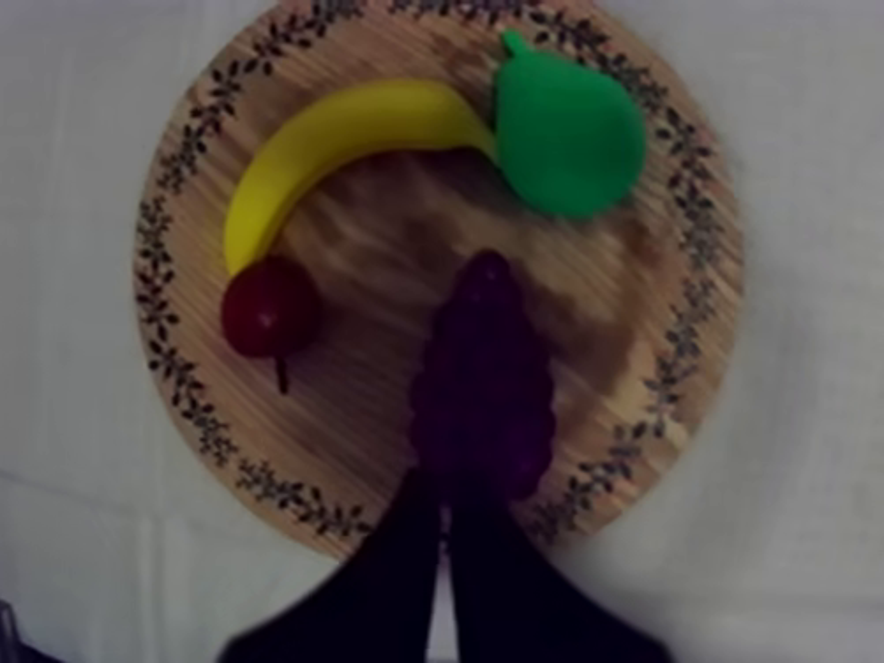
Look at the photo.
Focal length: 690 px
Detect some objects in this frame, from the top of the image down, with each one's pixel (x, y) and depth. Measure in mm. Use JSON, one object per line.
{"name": "yellow banana", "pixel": [346, 126], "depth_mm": 289}
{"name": "round wooden plate", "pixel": [636, 305], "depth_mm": 315}
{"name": "red cherry", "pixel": [274, 307], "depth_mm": 295}

